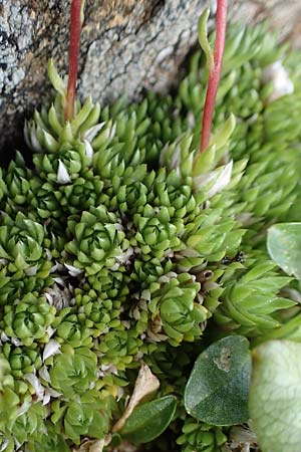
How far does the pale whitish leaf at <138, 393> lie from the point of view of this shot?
16.2 cm.
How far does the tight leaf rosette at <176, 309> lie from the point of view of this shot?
15.5 cm.
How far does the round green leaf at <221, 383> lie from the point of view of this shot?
15.6 cm.
